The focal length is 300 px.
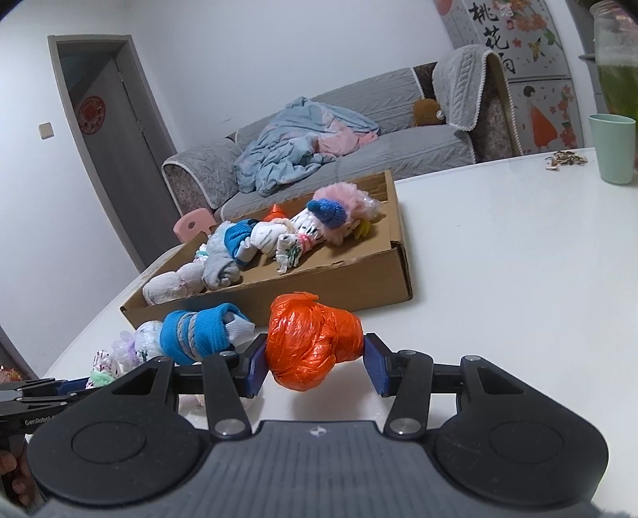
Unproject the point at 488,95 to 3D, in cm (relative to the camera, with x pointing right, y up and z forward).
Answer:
(64.7, 66.6, 83.5)

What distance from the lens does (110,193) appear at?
6.135 ft

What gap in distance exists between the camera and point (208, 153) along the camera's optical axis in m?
1.431

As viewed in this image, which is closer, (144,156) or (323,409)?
(323,409)

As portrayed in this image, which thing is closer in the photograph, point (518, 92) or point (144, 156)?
point (518, 92)

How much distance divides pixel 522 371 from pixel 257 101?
1969 mm

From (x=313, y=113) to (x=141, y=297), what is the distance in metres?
1.459

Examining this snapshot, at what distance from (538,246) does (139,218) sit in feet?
8.000

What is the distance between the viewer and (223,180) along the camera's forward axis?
1.457 m

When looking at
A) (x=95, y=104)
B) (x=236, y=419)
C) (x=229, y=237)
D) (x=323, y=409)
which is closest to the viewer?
(x=236, y=419)

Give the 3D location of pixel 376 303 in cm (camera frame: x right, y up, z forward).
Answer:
(4.4, -2.3, 21.6)

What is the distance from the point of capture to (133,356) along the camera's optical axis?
24.2 cm

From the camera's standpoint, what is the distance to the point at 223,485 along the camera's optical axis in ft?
0.123

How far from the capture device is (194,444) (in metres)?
0.047

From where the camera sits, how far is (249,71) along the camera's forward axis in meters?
1.544

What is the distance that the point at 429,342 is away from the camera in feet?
0.570

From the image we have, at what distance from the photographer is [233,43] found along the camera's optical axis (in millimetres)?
1448

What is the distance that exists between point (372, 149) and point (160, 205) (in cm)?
163.5

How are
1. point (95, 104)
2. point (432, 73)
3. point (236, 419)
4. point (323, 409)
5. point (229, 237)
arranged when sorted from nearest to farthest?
point (236, 419), point (323, 409), point (229, 237), point (432, 73), point (95, 104)

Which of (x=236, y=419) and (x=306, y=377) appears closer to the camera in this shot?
(x=236, y=419)

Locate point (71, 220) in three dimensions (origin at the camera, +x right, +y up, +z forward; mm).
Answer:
(-1201, 254, 1066)

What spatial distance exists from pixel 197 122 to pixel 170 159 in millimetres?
728

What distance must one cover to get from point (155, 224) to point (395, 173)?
1845 mm
